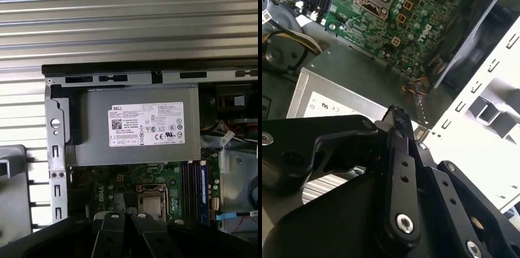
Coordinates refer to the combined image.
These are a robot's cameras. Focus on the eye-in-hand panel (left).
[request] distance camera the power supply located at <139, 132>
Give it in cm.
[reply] around 22.3 centimeters
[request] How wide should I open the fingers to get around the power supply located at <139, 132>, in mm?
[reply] around 79 millimeters
